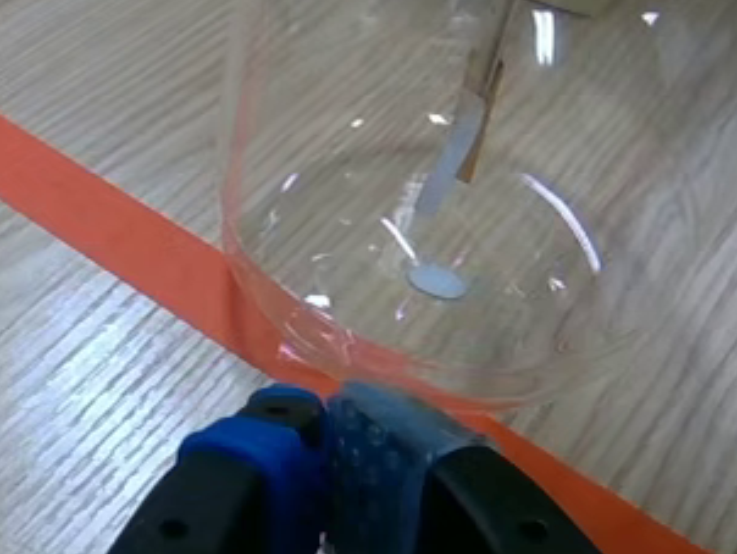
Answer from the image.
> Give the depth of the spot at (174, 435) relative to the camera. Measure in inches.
7.0
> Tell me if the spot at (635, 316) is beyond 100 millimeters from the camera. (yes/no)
Yes
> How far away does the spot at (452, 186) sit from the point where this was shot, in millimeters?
234
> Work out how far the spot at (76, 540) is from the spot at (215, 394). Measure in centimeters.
4.0
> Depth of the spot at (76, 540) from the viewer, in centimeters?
16.1
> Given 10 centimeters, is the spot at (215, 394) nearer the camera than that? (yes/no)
No
